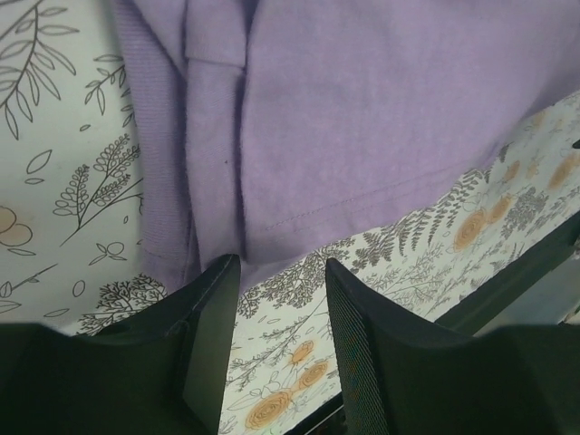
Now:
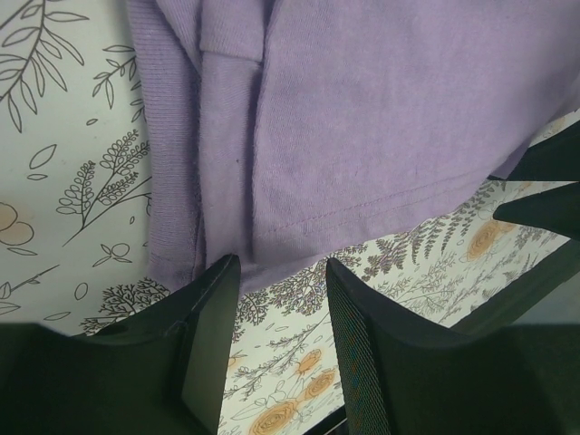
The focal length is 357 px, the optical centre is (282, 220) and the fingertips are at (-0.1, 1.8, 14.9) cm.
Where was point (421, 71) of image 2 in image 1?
[400, 71]
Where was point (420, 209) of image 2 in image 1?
[404, 203]
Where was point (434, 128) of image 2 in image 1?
[415, 125]
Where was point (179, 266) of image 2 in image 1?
[172, 263]
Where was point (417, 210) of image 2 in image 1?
[401, 204]
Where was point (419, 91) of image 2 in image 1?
[398, 90]
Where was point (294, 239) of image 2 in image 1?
[284, 237]
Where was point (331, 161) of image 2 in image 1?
[316, 160]
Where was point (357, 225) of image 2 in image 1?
[344, 220]
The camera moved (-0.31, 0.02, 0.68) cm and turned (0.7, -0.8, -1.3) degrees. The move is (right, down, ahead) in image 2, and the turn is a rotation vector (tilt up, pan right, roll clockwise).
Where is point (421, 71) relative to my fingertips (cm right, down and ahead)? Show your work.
Match in image 1: (400, 71)
Lens distortion: small, but the shift is too small to rely on once the turn is undone
Estimated depth ≈ 13.9 cm
Right of the camera = (x − centre x) × depth / focal length = (421 − 282) × 13.9 / 357 = 5.4 cm
Down from the camera = (y − centre y) × depth / focal length = (71 − 220) × 13.9 / 357 = -5.8 cm
Offset = (right, down, depth) − fingertips = (5.4, -5.8, 13.9) − (-0.1, 1.8, 14.9) = (5.5, -7.6, -1.0) cm
Between the fingers? no
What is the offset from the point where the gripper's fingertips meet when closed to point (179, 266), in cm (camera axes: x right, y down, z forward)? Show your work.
Match in image 1: (172, 263)
Lens distortion: small
Without the rotation = (172, 263) rotated by (-0.7, 0.8, 1.3) degrees = (176, 265)
Parallax in x = 176 − 179 = -3 px, too small to triangulate
Estimated depth ≈ 13.4 cm
Right of the camera = (x − centre x) × depth / focal length = (179 − 282) × 13.4 / 357 = -3.9 cm
Down from the camera = (y − centre y) × depth / focal length = (266 − 220) × 13.4 / 357 = 1.7 cm
Offset = (right, down, depth) − fingertips = (-3.9, 1.7, 13.4) − (-0.1, 1.8, 14.9) = (-3.8, -0.1, -1.5) cm
Between the fingers? maybe
